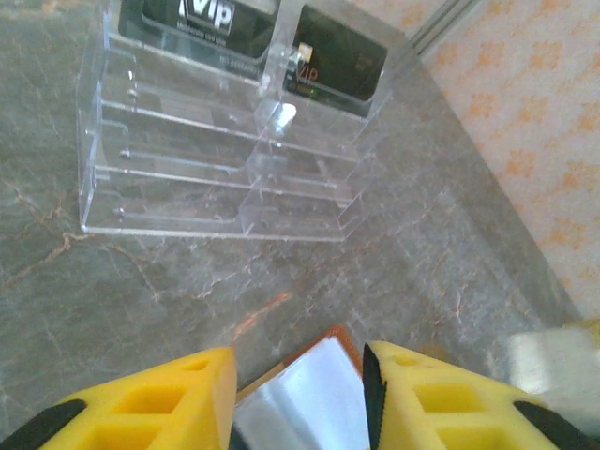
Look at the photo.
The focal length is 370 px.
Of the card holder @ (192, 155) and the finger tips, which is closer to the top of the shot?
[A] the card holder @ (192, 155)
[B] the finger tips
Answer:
A
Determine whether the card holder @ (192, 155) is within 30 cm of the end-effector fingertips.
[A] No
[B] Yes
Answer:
B
